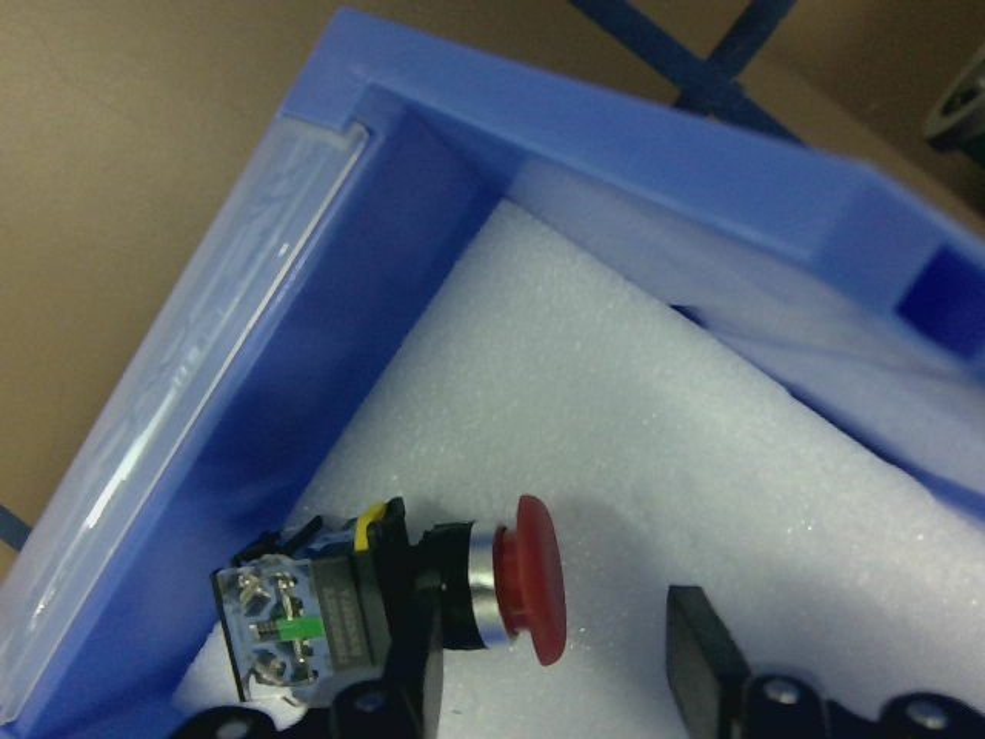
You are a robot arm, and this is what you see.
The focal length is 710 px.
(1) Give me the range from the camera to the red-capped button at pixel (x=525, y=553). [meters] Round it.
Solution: Close to 0.16 m.
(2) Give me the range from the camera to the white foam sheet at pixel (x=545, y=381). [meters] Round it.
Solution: Close to 0.19 m.
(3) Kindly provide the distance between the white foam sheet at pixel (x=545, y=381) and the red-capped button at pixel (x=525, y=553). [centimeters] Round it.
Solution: 5 cm or so.
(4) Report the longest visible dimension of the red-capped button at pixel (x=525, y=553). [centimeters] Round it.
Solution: Approximately 3 cm.
